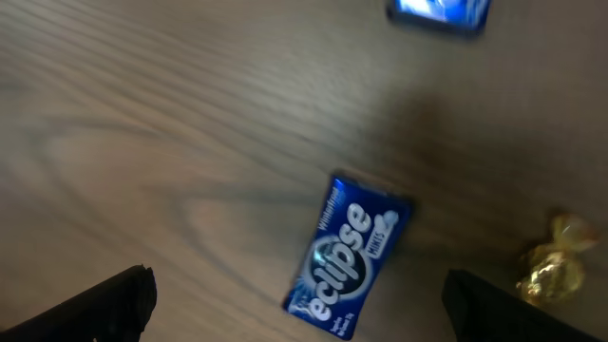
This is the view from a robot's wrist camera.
Tell me which way, left or right, the TCP should go for the crinkled gold-foil candy.
Answer: right
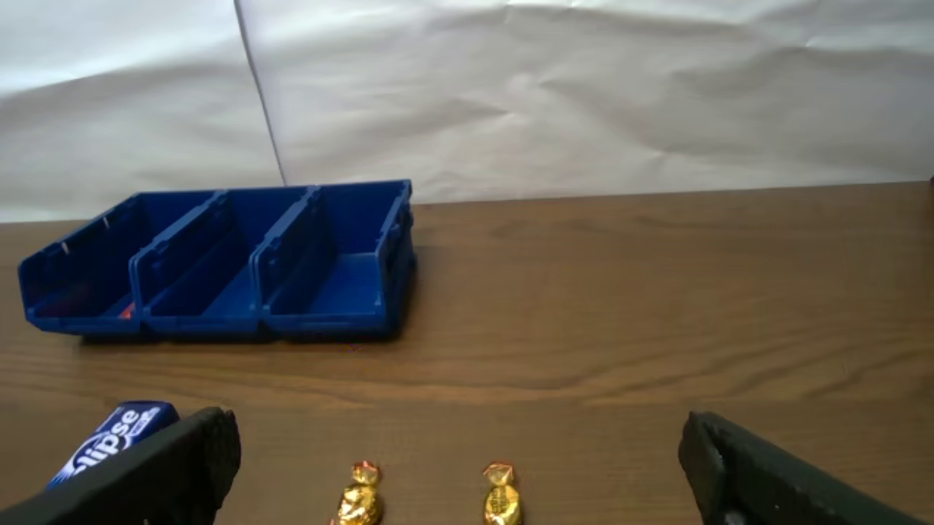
Tell me which way, left or right, the TCP should go for the tray seen at (352,293).
Answer: left
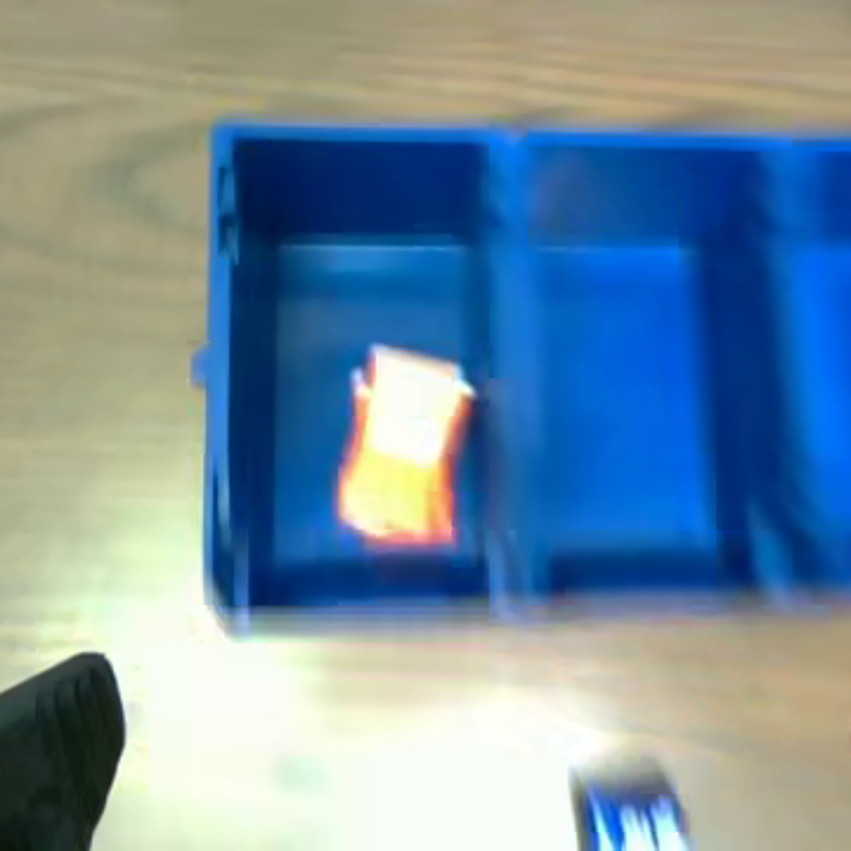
Tell me which way, left or right, the TCP should go for the orange candy.
Answer: left
